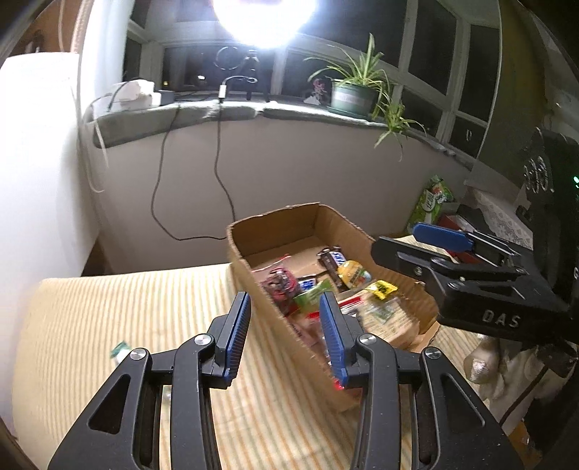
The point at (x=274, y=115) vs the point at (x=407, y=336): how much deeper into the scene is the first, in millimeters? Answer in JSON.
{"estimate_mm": 268}
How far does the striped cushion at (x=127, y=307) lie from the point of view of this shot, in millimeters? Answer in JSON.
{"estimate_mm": 220}
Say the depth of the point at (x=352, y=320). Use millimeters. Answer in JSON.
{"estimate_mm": 93}
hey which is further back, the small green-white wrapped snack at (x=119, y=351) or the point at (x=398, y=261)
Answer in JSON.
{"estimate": "small green-white wrapped snack at (x=119, y=351)"}
